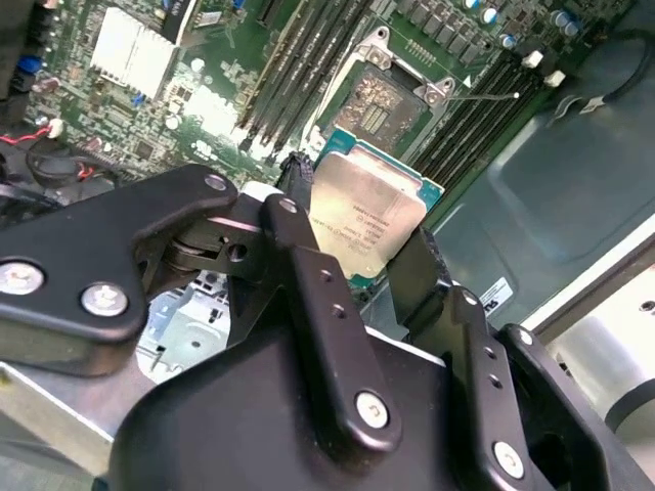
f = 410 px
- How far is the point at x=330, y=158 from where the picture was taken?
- It's about 141 mm away.
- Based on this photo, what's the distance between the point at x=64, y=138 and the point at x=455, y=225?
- 302 mm
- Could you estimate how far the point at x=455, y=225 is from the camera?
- 304 mm from the camera.
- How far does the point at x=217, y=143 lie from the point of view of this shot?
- Looks like 302 mm.
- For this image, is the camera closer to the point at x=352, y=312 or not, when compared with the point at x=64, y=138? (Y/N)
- Y
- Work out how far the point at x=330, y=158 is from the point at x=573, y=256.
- Close to 134 mm.
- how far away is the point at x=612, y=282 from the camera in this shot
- Looks like 171 mm.
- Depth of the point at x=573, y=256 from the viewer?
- Its depth is about 194 mm.
